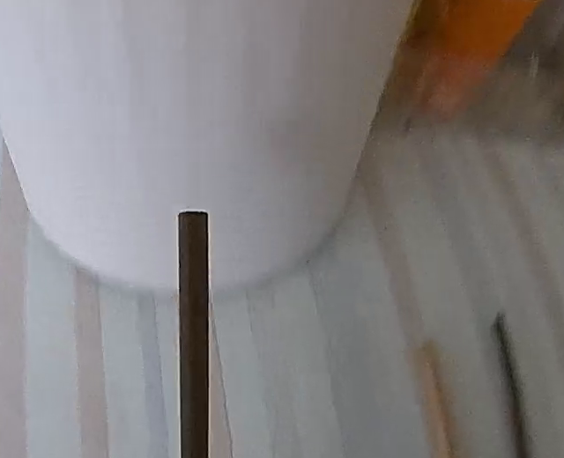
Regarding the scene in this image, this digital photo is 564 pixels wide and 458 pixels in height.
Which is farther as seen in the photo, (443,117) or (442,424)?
(443,117)

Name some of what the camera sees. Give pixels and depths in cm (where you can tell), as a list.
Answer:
- dark chopstick [194,353]
- tall white holder [177,18]: 12.8 cm

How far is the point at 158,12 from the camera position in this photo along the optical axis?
125 millimetres

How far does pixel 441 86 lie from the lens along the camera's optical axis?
0.281 m

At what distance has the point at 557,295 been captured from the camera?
10.28 inches

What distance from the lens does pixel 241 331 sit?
221mm

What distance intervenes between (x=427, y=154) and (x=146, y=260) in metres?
0.170

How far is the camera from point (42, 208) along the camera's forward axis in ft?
0.688

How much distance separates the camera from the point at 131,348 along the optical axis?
0.211 metres

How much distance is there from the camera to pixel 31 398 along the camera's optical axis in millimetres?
192

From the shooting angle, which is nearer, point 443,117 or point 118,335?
point 118,335

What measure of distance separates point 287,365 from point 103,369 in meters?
0.076

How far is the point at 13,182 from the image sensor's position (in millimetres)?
250

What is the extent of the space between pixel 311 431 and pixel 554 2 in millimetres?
246

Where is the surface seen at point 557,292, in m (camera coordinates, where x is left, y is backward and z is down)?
(-0.148, -0.262, 0.024)

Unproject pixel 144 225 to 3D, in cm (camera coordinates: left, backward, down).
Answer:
(4.9, -19.2, -0.2)

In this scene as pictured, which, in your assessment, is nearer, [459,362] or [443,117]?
[459,362]

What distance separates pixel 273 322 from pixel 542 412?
0.442 ft
